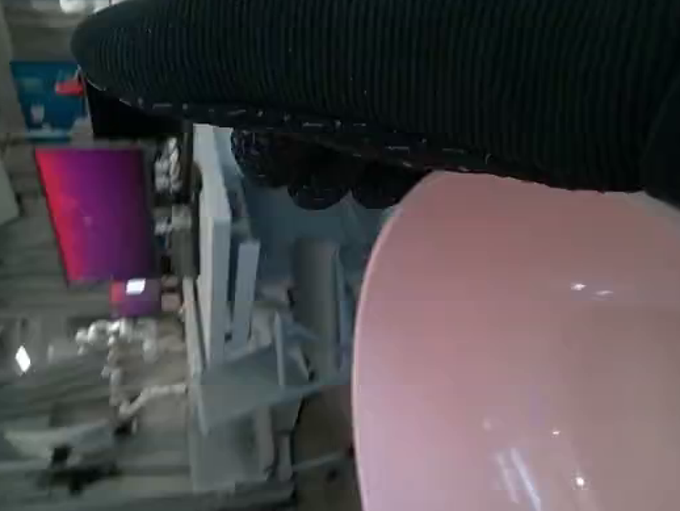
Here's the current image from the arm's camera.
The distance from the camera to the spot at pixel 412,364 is 18.3 centimetres.
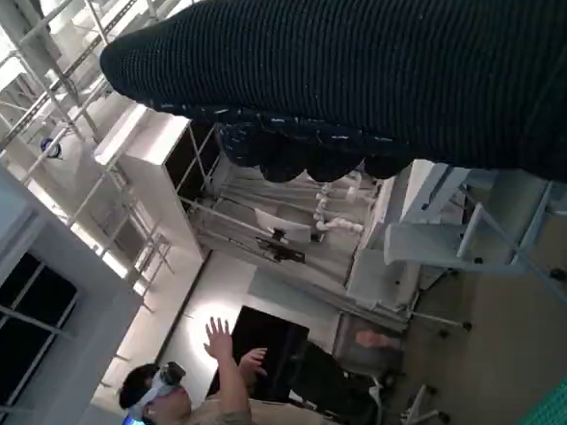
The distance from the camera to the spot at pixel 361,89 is 7.2 centimetres.
